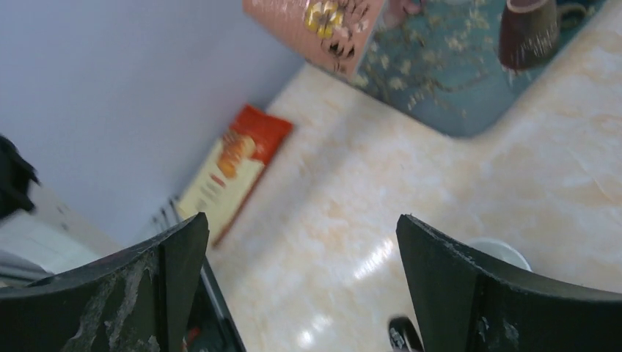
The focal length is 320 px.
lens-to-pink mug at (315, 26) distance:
0.23 metres
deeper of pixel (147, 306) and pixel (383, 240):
Pixel (383, 240)
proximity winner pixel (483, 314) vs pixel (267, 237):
Pixel (483, 314)
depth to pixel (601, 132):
0.34 metres
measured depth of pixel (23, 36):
0.48 metres
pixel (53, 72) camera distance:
0.52 metres
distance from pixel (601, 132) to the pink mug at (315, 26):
0.34 metres
